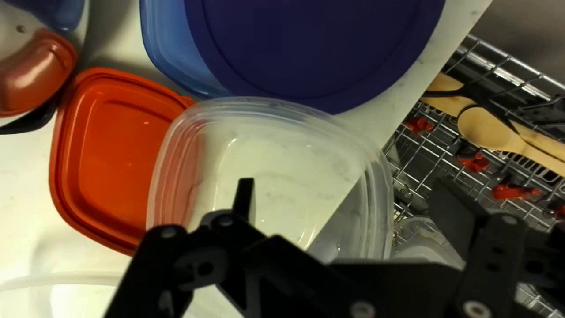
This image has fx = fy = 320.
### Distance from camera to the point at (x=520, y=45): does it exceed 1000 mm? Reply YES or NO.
NO

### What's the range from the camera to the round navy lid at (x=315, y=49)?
The photo places the round navy lid at (x=315, y=49) at a depth of 240 mm.

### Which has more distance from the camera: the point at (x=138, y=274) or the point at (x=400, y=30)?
Of the pair the point at (x=400, y=30) and the point at (x=138, y=274), the one farther out is the point at (x=400, y=30).

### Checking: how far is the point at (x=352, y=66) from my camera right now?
The point at (x=352, y=66) sits 235 mm from the camera.

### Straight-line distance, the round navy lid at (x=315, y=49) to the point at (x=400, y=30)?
The round navy lid at (x=315, y=49) and the point at (x=400, y=30) sit about 59 mm from each other.

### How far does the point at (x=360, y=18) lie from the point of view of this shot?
From the viewpoint of this photo, the point at (x=360, y=18) is 228 mm away.

